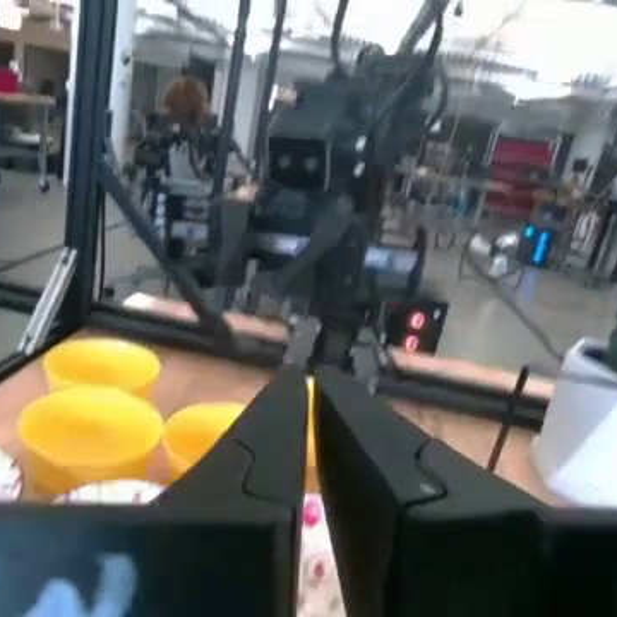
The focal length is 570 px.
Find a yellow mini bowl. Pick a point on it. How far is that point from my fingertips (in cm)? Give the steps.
Where the fingertips would meet: at (307, 402), depth ≈ 10.9 cm
Yellow mini bowl: at (115, 362), depth ≈ 68.7 cm
Ahead = object depth - fingertip depth = 68.7 - 10.9 = 57.8 cm
Right of the fingertips ≈ -17.7 cm
Down from the fingertips ≈ 5.0 cm
Straight-line distance = sqrt(ahead^2 + right^2 + down^2) = sqrt(57.8^2 + (-17.7)^2 + 5.0^2) = 60.7 cm
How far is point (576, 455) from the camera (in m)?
0.578
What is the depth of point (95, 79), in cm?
74.1
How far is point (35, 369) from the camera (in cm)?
71.3
